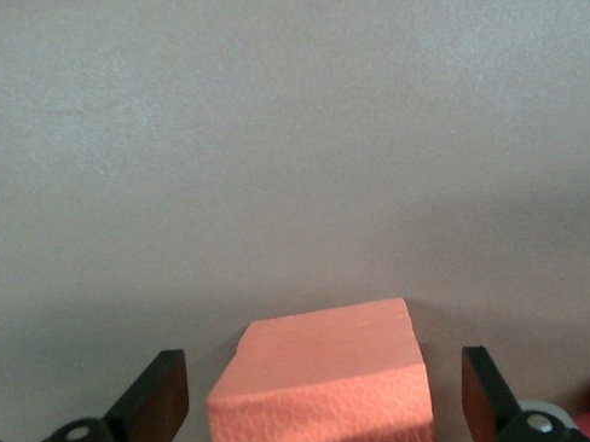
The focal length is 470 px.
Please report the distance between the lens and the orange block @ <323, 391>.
Somewhere near 12.0 centimeters.
